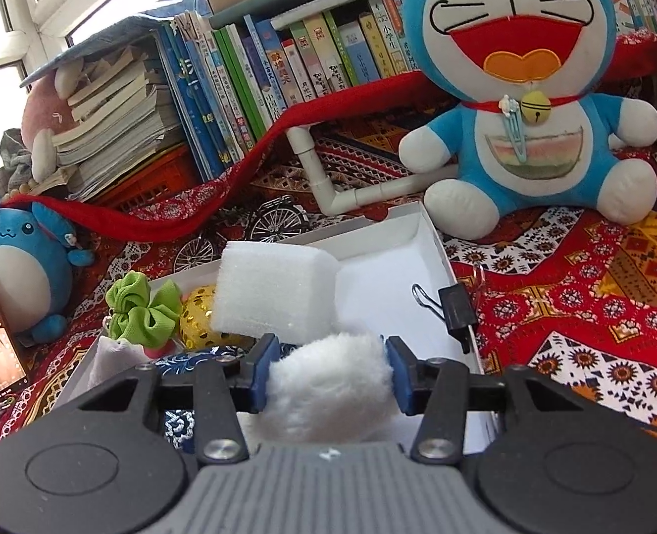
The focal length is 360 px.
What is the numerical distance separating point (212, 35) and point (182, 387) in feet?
1.360

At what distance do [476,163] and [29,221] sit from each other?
1.820 feet

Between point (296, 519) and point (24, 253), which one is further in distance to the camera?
point (24, 253)

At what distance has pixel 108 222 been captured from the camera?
0.408 meters

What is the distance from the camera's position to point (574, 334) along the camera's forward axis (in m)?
0.164

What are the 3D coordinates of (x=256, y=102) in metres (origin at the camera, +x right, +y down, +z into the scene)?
(-0.088, -0.198, 0.409)

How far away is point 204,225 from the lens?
1.424 ft

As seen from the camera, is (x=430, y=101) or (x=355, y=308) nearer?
(x=355, y=308)

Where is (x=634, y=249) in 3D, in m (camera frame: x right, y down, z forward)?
(0.211, -0.009, 0.189)

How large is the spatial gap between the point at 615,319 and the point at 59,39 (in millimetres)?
988

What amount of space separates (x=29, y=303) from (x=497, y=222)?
0.557 metres

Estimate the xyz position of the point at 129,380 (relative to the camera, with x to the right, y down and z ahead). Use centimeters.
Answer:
(-5.0, 2.9, 8.1)

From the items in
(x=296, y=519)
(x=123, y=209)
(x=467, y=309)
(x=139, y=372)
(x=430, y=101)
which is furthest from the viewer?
(x=123, y=209)

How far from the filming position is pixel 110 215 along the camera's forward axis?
0.411 m

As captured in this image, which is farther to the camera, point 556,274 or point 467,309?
point 556,274

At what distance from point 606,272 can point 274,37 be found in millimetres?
406

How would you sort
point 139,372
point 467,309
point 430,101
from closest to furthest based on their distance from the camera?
point 139,372
point 467,309
point 430,101

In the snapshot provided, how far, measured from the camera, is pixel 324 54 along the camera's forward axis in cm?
38.1

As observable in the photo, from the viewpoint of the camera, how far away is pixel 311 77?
39.6 cm

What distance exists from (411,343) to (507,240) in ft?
0.393

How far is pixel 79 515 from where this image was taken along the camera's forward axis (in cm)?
3.5

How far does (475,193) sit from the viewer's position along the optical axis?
26.1 centimetres

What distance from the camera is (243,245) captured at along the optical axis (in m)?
0.213
